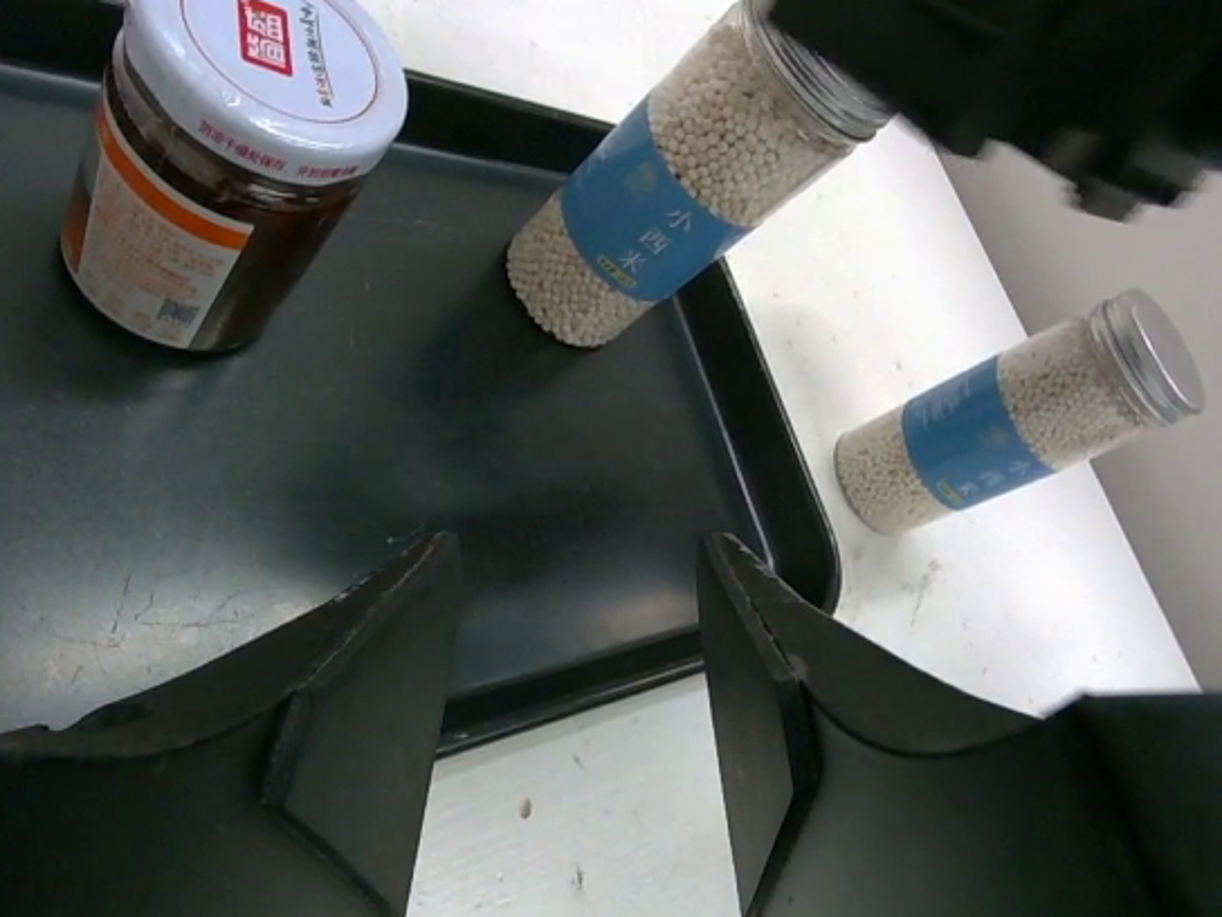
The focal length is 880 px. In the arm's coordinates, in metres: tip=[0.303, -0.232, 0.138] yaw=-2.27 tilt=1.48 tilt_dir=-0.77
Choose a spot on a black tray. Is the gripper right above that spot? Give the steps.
Black tray: at (122, 504)
Spot straight below the gripper: (302, 721)
Gap right in the picture ≈ -0.058 m
Gap up in the picture ≈ 0.044 m
Picture right, in the arm's axes = (cos(yaw), sin(yaw)) = (cos(-2.27), sin(-2.27)) = (-0.644, -0.765)
Picture up, in the arm's axes = (-sin(yaw), cos(yaw)) = (0.765, -0.644)
Move = gap right * picture right + gap up * picture up = -0.058 * (-0.644, -0.765) + 0.044 * (0.765, -0.644) = (0.071, 0.016) m
Goal = tip + move = (0.303, -0.232) + (0.071, 0.016) = (0.374, -0.216) m
Length of the move = sqrt(0.071^2 + 0.016^2) = 0.073 m
Lined up (within 0.02 m)? 0.073 >= 0.02, so no
